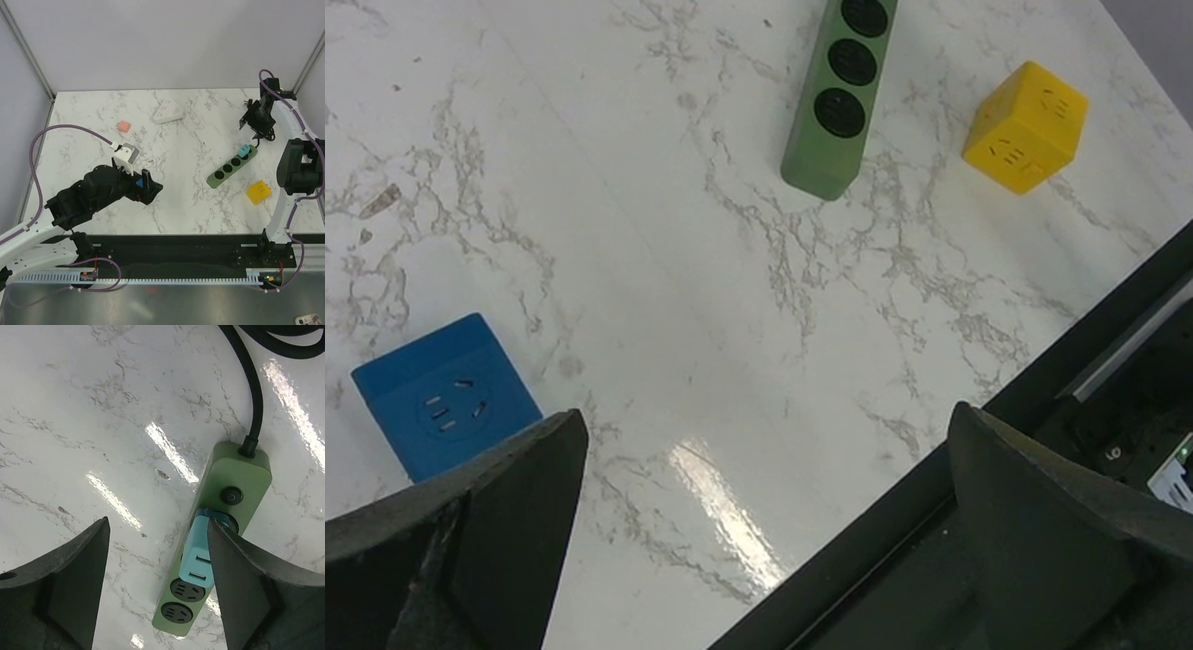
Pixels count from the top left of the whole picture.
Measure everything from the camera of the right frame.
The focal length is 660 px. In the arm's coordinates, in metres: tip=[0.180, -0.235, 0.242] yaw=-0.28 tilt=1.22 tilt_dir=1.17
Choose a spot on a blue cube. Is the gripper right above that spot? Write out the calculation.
Blue cube: pixel (445, 396)
Spot straight below the gripper: (627, 506)
Error right in the image: about -0.089 m
Error up in the image: about 0.040 m
Image right, in the arm's axes = (cos(yaw), sin(yaw)) = (cos(-0.28), sin(-0.28)) = (0.961, -0.276)
Image up, in the arm's axes = (-sin(yaw), cos(yaw)) = (0.276, 0.961)
Move = error right * image right + error up * image up = -0.089 * (0.961, -0.276) + 0.040 * (0.276, 0.961) = (-0.074, 0.063) m
Target = tip + move = (0.180, -0.235) + (-0.074, 0.063) = (0.106, -0.172) m
Distance to move = sqrt((-0.074)^2 + 0.063^2) = 0.097 m
Lined up (within 0.02 m)? 0.097 >= 0.02, so no
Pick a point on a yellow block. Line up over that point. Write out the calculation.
Yellow block: pixel (1026, 125)
Spot straight below the gripper: (627, 506)
Error right in the image: about 0.245 m
Error up in the image: about 0.258 m
Image right, in the arm's axes = (cos(yaw), sin(yaw)) = (cos(-0.28), sin(-0.28)) = (0.961, -0.276)
Image up, in the arm's axes = (-sin(yaw), cos(yaw)) = (0.276, 0.961)
Move = error right * image right + error up * image up = 0.245 * (0.961, -0.276) + 0.258 * (0.276, 0.961) = (0.307, 0.180) m
Target = tip + move = (0.180, -0.235) + (0.307, 0.180) = (0.487, -0.055) m
Distance to move = sqrt(0.307^2 + 0.180^2) = 0.356 m
Already lined up (within 0.02 m)? 0.356 >= 0.02, so no
